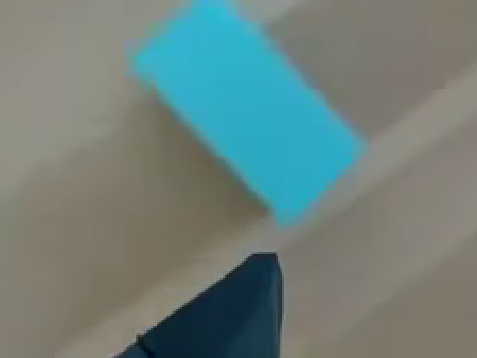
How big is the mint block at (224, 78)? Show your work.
True size: about 6.3 cm
Edge pixels: (168, 20), (328, 187)
Size in the image = sqrt((328 - 168)^2 + (187 - 20)^2) = 231 px
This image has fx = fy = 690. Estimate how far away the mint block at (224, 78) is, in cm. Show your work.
Distance from the camera = focal length * true size / size in the image = 690 * 6.3 / 231 = 18.8 cm
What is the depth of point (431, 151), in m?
0.228
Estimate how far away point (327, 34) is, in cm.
22.0
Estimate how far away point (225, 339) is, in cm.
7.5
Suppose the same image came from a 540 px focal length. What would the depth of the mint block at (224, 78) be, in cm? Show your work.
Distance from the camera = focal length * true size / size in the image = 540 * 6.3 / 231 = 14.7 cm
